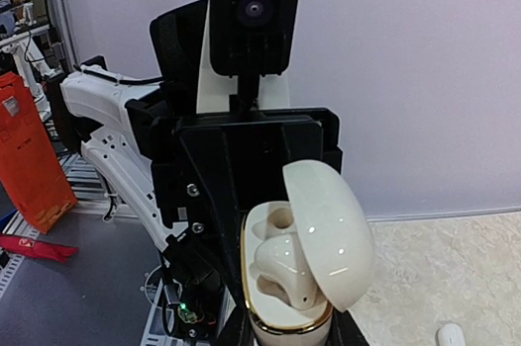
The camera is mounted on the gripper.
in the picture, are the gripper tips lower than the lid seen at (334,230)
Yes.
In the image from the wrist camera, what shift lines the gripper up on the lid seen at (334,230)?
Right: 1.0 centimetres, up: 3.7 centimetres.
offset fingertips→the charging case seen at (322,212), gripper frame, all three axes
Right: 0.8 centimetres, up: 3.9 centimetres, forward: 0.3 centimetres.
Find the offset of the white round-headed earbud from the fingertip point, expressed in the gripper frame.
Left: 0.2 centimetres, up: 3.0 centimetres, back: 0.4 centimetres.
